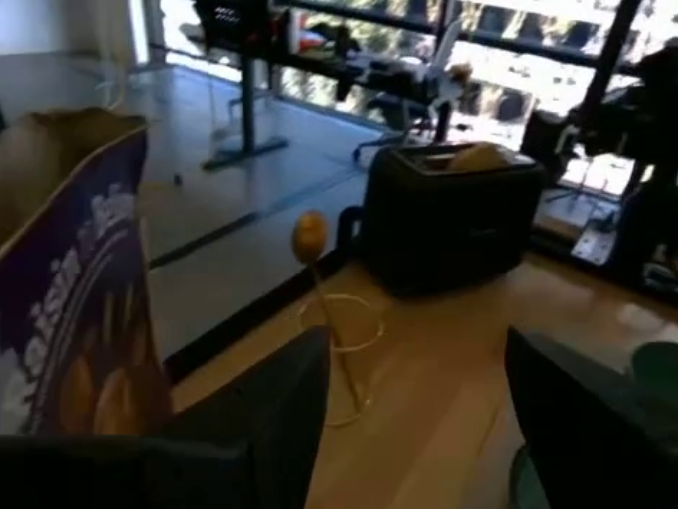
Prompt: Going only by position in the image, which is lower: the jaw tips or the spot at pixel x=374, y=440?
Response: the spot at pixel x=374, y=440

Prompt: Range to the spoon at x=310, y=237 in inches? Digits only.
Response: 18

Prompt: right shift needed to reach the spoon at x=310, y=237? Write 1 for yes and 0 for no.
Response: 0

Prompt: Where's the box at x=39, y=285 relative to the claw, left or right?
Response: left

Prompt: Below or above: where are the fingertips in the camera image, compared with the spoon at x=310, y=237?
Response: below

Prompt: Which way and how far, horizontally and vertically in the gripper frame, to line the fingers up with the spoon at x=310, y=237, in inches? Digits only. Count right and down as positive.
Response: (-3, 3)

